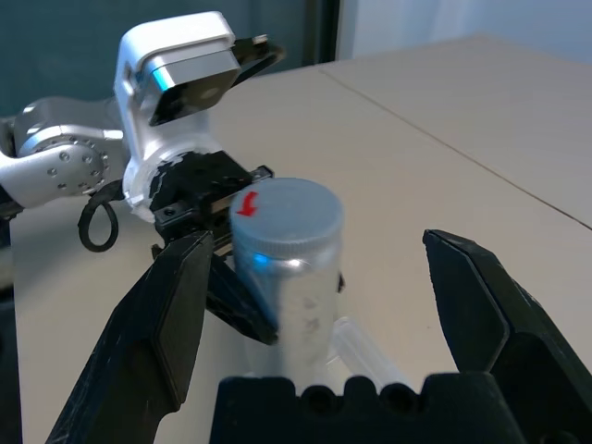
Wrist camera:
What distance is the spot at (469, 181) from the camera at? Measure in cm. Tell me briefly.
Approximately 43.8 cm.

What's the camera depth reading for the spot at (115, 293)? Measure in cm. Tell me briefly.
31.6 cm, roughly.

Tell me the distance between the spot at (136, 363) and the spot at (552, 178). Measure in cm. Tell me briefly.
About 51.4 cm.

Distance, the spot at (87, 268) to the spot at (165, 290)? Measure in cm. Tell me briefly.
About 30.1 cm apart.

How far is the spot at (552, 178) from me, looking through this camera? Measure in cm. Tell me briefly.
43.9 cm or so.

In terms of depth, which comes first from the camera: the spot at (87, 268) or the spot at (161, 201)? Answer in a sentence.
I'd say the spot at (161, 201).

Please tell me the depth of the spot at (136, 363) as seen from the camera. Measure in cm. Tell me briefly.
Depth: 7.2 cm.

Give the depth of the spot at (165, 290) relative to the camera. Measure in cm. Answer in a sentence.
The depth is 8.4 cm.

